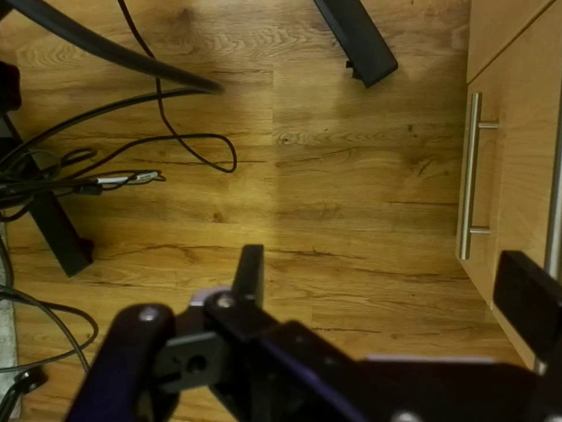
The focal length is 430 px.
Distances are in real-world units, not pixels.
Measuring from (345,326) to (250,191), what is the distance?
34.7cm

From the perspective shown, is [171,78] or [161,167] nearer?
[171,78]

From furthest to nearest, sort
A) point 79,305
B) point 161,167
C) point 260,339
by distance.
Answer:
point 79,305
point 161,167
point 260,339

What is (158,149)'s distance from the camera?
948 mm

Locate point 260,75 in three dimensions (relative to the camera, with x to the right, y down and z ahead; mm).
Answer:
(-40, -274, 877)

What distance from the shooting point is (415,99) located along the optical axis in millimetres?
806

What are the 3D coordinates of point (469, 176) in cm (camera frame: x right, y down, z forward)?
(21.5, -3.9, 47.8)

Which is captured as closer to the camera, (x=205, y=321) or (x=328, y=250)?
(x=205, y=321)

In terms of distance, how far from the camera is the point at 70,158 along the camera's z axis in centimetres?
99.5

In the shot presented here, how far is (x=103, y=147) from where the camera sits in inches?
38.56

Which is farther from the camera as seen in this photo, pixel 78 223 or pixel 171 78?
pixel 78 223

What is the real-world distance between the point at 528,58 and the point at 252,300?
1.270 feet

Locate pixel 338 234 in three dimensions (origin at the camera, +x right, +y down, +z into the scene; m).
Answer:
(0.118, 0.049, 0.876)

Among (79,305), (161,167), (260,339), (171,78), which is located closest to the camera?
(260,339)

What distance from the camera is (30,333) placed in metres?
1.100

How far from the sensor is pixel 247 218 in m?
0.920

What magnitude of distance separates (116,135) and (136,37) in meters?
0.211

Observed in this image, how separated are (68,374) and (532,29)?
1.171 metres

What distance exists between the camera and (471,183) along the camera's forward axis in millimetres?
479

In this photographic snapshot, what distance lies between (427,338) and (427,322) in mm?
35

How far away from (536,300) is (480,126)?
409 mm

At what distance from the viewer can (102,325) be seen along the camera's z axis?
104.5 cm

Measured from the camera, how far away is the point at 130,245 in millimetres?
998
